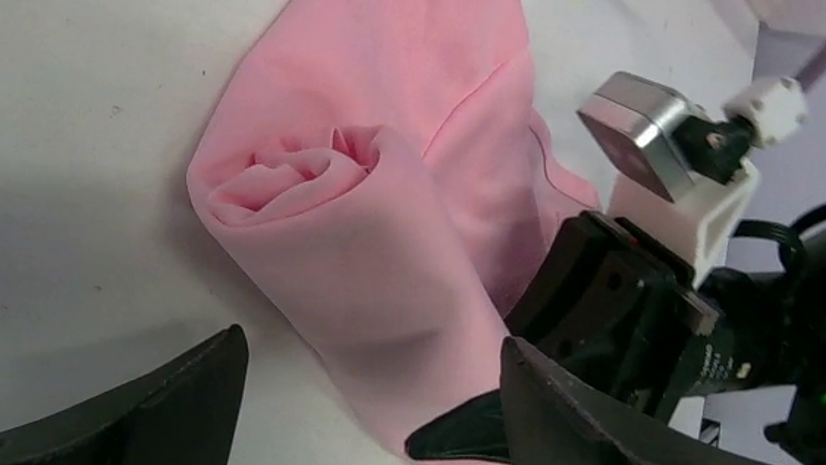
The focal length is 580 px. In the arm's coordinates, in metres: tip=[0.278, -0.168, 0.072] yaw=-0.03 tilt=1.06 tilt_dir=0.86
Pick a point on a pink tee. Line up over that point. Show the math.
Pink tee: pixel (370, 247)
Going straight down, the gripper lands at: (237, 312)
Offset right in the image ≈ 0.011 m
Offset up in the image ≈ 0.024 m
Image right, in the arm's axes = (cos(yaw), sin(yaw)) = (cos(-0.03), sin(-0.03)) = (1.000, -0.030)
Image up, in the arm's axes = (-sin(yaw), cos(yaw)) = (0.030, 1.000)
Move = offset right * image right + offset up * image up = 0.011 * (1.000, -0.030) + 0.024 * (0.030, 1.000) = (0.012, 0.024) m
New position = tip + move = (0.278, -0.168) + (0.012, 0.024) = (0.290, -0.144) m
Distance to move = sqrt(0.012^2 + 0.024^2) = 0.027 m
Lined up to begin with (within 0.02 m)? 0.027 >= 0.02, so no
